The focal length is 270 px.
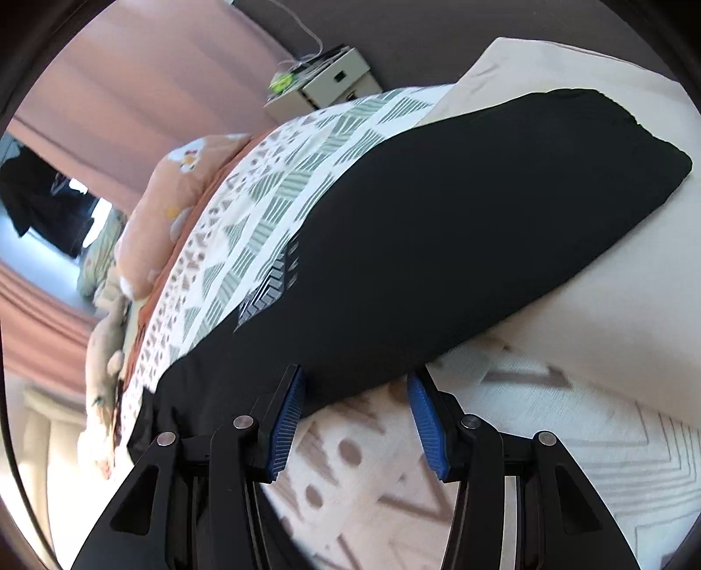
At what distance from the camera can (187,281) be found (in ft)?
1.408

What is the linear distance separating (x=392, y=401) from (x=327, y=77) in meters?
1.235

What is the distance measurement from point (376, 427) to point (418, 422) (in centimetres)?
3.8

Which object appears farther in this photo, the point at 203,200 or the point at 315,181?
the point at 203,200

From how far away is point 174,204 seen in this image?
62.6 cm

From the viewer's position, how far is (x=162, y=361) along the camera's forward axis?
0.404m

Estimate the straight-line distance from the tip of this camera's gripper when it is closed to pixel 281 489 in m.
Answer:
0.108

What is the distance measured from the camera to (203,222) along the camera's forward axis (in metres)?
0.490

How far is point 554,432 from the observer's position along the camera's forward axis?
0.078 metres

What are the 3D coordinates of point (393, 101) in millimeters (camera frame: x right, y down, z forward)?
(50, -262, 281)

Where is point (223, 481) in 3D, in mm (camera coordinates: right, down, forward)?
(-33, 45, 50)

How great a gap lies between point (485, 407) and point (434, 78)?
135.0 centimetres

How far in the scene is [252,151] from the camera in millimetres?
505

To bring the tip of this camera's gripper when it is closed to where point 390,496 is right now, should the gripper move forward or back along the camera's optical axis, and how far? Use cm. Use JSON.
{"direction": "back", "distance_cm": 2.3}

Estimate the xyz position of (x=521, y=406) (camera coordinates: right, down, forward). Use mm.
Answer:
(70, 44, 91)

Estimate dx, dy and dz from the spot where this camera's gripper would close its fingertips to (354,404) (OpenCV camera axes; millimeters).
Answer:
(-2, 19, 10)

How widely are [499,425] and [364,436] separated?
0.224ft

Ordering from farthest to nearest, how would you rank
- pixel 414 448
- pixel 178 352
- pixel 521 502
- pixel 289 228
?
pixel 178 352 → pixel 289 228 → pixel 414 448 → pixel 521 502

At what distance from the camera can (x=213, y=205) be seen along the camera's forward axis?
0.494 m

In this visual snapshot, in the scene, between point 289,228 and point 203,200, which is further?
point 203,200

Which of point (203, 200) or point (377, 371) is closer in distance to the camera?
point (377, 371)

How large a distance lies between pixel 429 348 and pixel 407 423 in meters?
0.038

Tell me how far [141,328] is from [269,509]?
2.421 feet

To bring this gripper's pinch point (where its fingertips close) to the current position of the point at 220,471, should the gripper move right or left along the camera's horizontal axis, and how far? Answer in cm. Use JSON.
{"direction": "left", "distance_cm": 3.6}

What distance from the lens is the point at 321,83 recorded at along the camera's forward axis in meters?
0.851

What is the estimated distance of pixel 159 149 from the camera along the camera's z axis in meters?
0.879

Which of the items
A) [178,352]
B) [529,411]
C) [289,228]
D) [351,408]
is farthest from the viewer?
[178,352]
